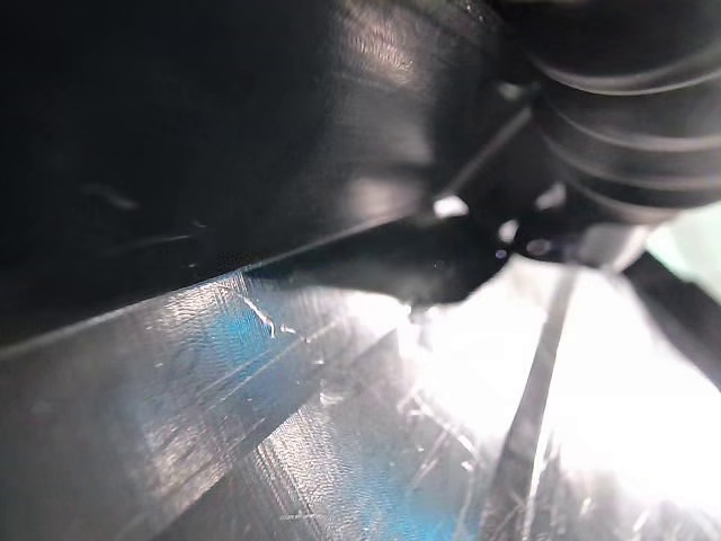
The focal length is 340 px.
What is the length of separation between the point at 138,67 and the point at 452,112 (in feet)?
0.204

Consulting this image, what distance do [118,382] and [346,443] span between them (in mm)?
51

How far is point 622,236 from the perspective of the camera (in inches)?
3.76

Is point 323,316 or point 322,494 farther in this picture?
point 323,316

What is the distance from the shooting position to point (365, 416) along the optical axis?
0.293ft

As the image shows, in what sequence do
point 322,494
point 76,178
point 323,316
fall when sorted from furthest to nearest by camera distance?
point 323,316
point 322,494
point 76,178

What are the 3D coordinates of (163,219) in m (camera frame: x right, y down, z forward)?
(-0.039, -0.011, 0.064)

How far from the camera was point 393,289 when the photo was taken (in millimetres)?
111

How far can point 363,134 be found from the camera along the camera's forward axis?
74mm

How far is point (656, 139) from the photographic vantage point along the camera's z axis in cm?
6.4

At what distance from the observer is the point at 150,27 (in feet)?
0.140

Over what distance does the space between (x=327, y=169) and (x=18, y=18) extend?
0.050 m

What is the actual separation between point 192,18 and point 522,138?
81mm

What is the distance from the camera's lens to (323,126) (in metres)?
0.067

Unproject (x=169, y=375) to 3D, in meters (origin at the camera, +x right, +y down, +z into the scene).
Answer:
(-0.043, 0.021, 0.073)

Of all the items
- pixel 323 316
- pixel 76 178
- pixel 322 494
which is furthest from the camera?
pixel 323 316

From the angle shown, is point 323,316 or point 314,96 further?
point 323,316

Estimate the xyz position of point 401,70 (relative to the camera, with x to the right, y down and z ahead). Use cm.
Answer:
(0.6, -4.0, 6.5)

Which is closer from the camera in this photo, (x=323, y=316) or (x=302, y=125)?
(x=302, y=125)

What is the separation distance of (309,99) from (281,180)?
1.8 cm

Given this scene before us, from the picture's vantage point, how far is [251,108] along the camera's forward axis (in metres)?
0.057

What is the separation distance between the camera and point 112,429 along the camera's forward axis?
0.064 meters

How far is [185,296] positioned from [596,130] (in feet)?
0.320
